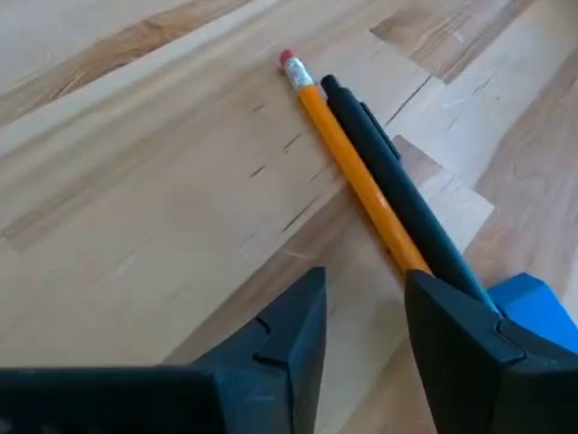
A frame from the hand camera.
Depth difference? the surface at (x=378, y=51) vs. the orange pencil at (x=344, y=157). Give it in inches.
Approx. 1.4 inches.

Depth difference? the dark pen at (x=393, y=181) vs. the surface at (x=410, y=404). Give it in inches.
Approx. 0.9 inches.

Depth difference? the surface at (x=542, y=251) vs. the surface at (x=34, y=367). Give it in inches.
Approx. 1.1 inches.

